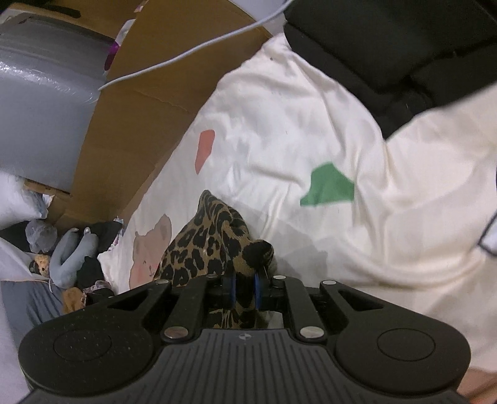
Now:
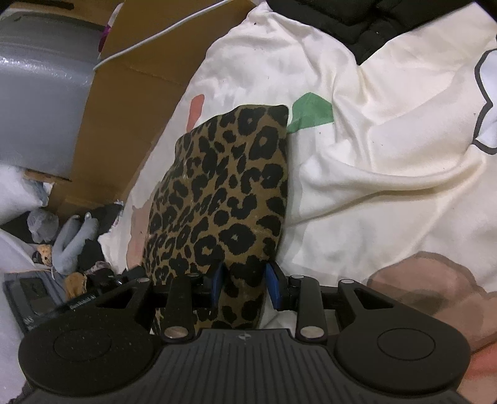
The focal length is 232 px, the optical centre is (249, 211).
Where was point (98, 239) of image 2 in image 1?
[98, 258]
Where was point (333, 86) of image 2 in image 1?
[357, 166]
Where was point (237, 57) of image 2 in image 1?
[253, 98]
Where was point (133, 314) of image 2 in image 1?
on the gripper
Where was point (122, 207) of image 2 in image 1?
[122, 226]
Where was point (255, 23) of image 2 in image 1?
[271, 58]
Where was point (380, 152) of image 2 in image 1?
[394, 246]
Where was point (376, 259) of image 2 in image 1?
hidden
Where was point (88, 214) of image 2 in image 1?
[88, 229]
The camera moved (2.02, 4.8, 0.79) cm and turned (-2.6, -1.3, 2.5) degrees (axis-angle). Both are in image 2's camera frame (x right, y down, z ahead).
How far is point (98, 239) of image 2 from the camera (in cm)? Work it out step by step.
In image 1: (98, 258)
Lens distortion: too large to triangulate
Depth by eye: about 61.4 cm
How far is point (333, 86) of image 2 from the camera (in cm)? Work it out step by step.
In image 1: (357, 166)
Lens distortion: too large to triangulate
Depth by eye: about 14.5 cm
